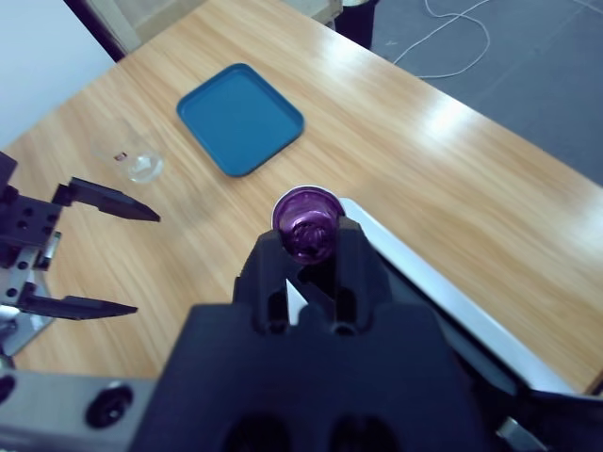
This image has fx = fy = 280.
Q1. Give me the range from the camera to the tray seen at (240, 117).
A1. Looks like 19.9 inches.

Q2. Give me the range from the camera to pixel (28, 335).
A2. Looks like 16.2 inches.

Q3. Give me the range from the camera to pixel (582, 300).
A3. Looks like 12.5 inches.

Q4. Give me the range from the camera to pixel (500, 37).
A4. Looks like 56.0 inches.

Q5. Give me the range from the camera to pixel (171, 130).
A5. Looks like 20.7 inches.

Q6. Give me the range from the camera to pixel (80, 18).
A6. Looks like 26.6 inches.

